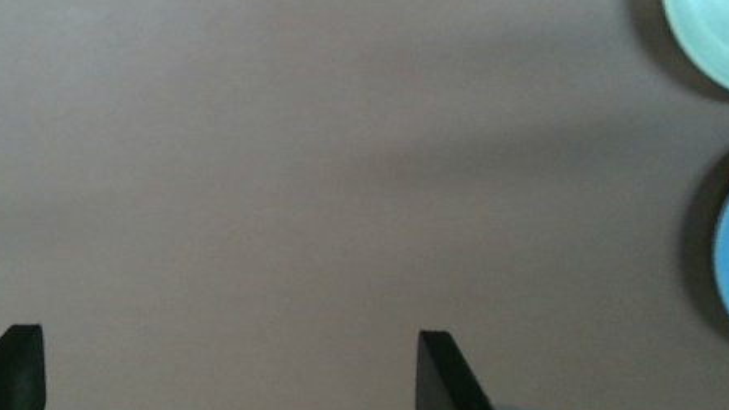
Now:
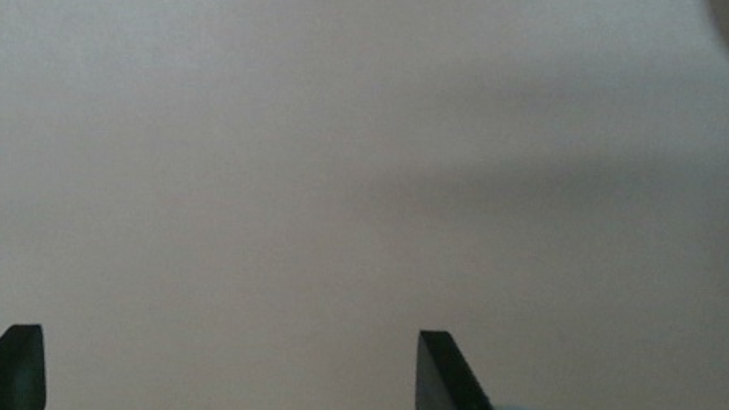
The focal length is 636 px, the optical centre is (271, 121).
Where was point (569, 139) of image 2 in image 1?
[483, 169]
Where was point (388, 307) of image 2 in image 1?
[295, 360]
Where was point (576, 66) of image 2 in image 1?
[486, 87]
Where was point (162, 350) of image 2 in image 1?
out of view
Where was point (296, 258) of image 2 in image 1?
[191, 311]
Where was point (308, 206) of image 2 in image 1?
[200, 254]
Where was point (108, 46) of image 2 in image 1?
out of view
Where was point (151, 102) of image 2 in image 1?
[19, 146]
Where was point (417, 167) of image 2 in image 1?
[317, 206]
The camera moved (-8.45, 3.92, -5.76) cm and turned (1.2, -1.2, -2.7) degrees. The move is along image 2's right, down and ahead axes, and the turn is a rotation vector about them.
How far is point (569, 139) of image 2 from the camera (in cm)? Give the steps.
Match in image 1: (483, 169)
Lens distortion: small
Corrected for the turn = (483, 169) rotated by (-1.2, 1.2, 2.7) degrees = (495, 193)
Disparity in x = 495 - 569 = -74 px
Pixels from centre = 495 - 271 = 224 px
Depth = (focal length * move right - pixels from centre * move ahead) / disparity = (636 * (-8.45) - 224 * (-5.76)) / (-74) = (-5374.2 - (-1290.24)) / (-74) = -4083.96 / (-74) = 55.2 cm
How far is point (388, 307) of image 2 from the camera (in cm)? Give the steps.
Match in image 1: (295, 360)
Lens distortion: small
Corrected for the turn = (295, 360) rotated by (-1.2, 1.2, 2.7) degrees = (297, 377)
Disparity in x = 297 - 388 = -91 px
Pixels from centre = 297 - 271 = 26 px
Depth = (focal length * move right - pixels from centre * move ahead) / disparity = (636 * (-8.45) - 26 * (-5.76)) / (-91) = (-5374.2 - (-149.76)) / (-91) = -5224.44 / (-91) = 57.4 cm
